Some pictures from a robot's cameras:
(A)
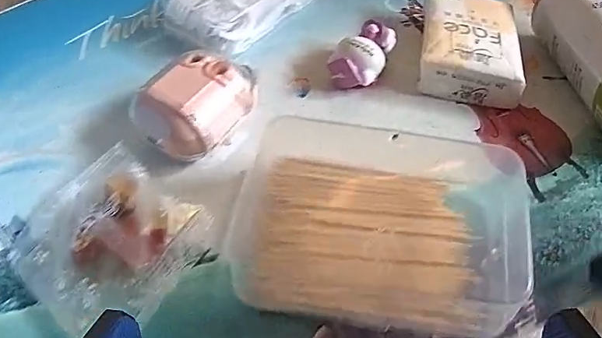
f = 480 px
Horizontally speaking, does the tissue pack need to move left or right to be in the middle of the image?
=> Left.
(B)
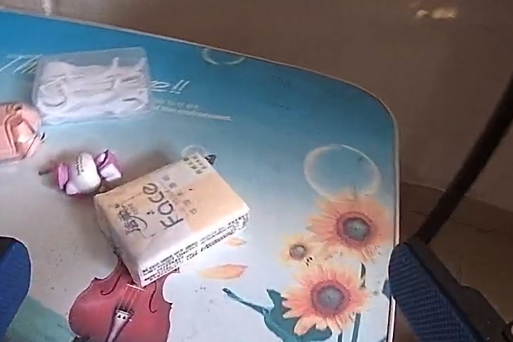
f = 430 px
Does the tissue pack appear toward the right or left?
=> Left.
